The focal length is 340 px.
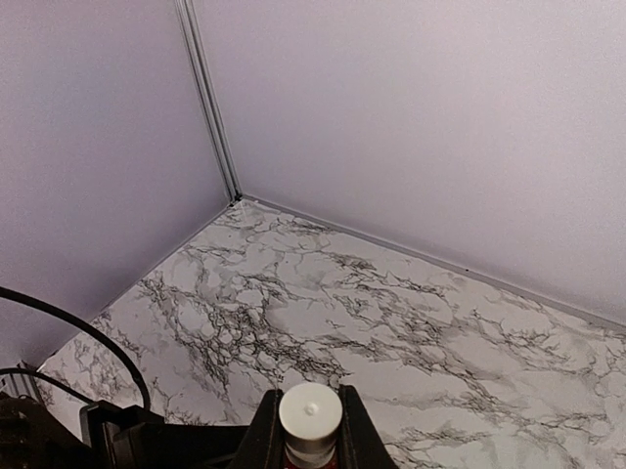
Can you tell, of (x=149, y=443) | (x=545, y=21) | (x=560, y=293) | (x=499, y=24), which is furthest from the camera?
(x=560, y=293)

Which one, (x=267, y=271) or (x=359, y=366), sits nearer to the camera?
(x=359, y=366)

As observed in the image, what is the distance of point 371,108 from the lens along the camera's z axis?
561 mm

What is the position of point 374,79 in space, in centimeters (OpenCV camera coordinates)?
(11.8, -25.7, 52.4)

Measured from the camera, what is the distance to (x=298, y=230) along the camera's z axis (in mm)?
768

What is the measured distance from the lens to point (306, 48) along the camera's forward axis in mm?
564

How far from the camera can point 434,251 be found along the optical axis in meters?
0.65

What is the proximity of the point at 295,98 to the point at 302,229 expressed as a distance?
0.29 m

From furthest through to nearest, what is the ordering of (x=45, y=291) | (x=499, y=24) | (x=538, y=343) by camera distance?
(x=45, y=291) > (x=538, y=343) > (x=499, y=24)

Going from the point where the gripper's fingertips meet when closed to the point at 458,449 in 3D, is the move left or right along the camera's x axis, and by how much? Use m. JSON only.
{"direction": "right", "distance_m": 0.205}

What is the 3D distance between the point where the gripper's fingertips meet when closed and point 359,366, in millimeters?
431

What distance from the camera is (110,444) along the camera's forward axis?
0.11 metres

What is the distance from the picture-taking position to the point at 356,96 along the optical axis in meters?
0.56

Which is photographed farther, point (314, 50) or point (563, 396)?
point (314, 50)

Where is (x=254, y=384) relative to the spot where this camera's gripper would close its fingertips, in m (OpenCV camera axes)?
(-0.078, 0.186, 0.392)

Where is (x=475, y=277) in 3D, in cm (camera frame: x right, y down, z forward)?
(32.6, 8.7, 58.4)

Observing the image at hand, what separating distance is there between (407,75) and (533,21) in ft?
0.73

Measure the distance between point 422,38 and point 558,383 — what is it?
1.874ft

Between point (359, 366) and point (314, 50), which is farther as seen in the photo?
point (314, 50)

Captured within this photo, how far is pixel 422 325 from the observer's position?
524 millimetres

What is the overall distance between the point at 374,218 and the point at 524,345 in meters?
0.40

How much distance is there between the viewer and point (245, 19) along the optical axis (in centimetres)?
59.8

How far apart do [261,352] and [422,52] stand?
21.33 inches

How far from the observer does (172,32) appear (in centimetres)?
66.8

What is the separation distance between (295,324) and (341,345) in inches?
3.57

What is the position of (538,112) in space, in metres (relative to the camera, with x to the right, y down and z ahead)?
(0.333, -0.169, 0.380)

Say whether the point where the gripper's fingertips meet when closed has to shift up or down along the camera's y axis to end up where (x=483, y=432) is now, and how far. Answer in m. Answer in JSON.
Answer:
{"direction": "down", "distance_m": 0.225}
